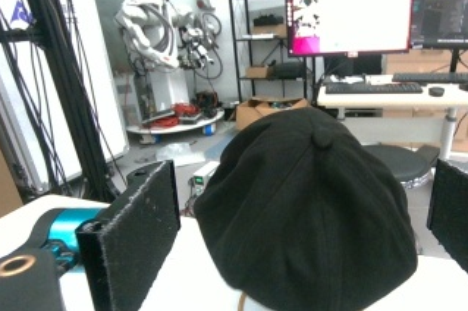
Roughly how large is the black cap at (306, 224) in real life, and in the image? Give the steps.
True size ≈ 19.4 cm
Edge pixels: (239, 134), (367, 305)
Size in the image = sqrt((367 - 239)^2 + (305 - 134)^2) = 214 px
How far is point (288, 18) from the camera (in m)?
1.686
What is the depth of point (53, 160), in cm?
121.0
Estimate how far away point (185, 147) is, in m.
2.704
